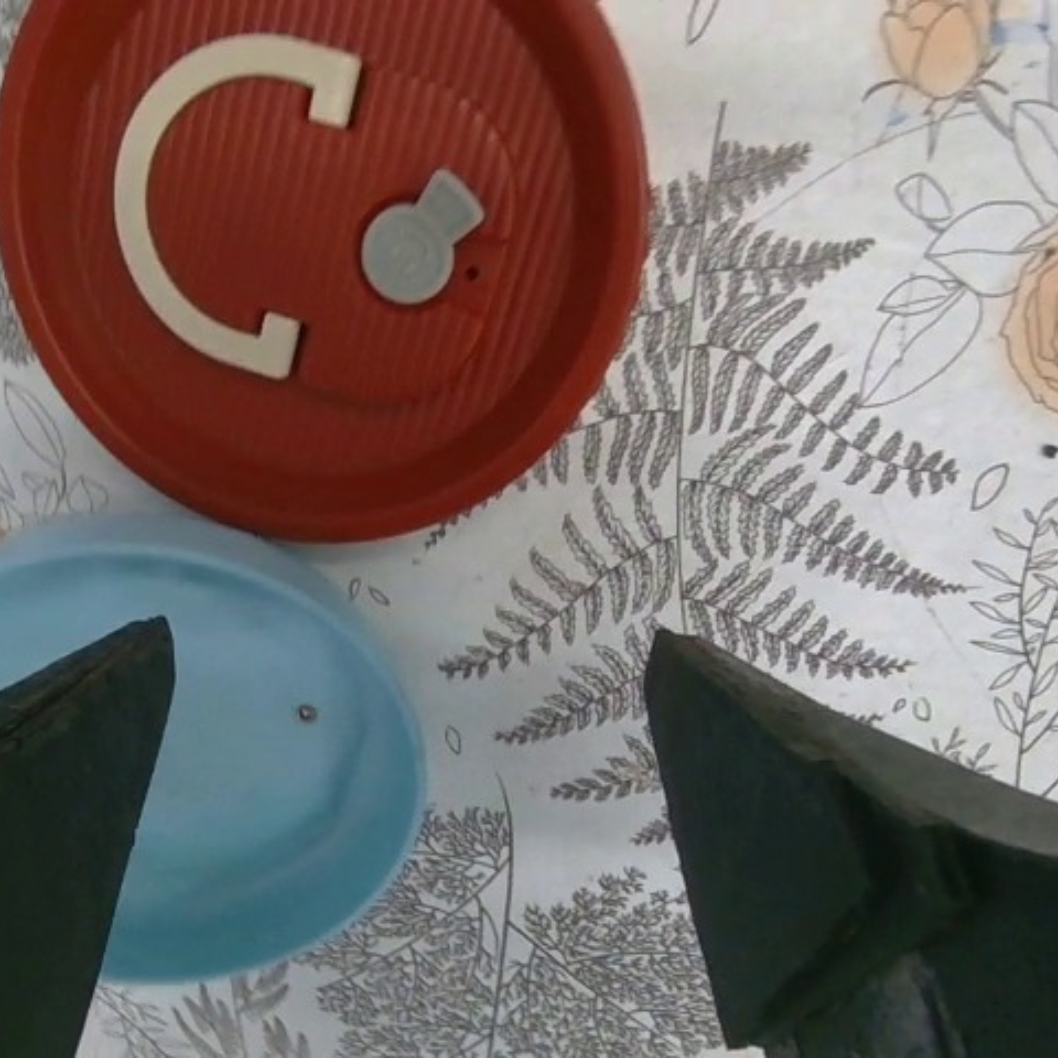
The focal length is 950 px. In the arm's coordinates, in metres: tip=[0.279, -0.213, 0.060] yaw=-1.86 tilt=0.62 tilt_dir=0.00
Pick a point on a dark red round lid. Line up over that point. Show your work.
Dark red round lid: at (318, 186)
Spot straight below the gripper: (452, 565)
Gap right in the image ≈ -0.020 m
Gap up in the image ≈ 0.072 m
Image right, in the arm's axes = (cos(yaw), sin(yaw)) = (cos(-1.86), sin(-1.86)) = (-0.285, -0.958)
Image up, in the arm's axes = (-sin(yaw), cos(yaw)) = (0.958, -0.285)
Move = gap right × image right + gap up × image up = -0.020 × (-0.285, -0.958) + 0.072 × (0.958, -0.285) = (0.075, -0.001) m
New position = tip + move = (0.279, -0.213) + (0.075, -0.001) = (0.354, -0.214) m
Length of the move = √(0.075² + (-0.001)²) = 0.075 m
Lined up before moving (within 0.02 m)? 0.075 ≥ 0.02, so no
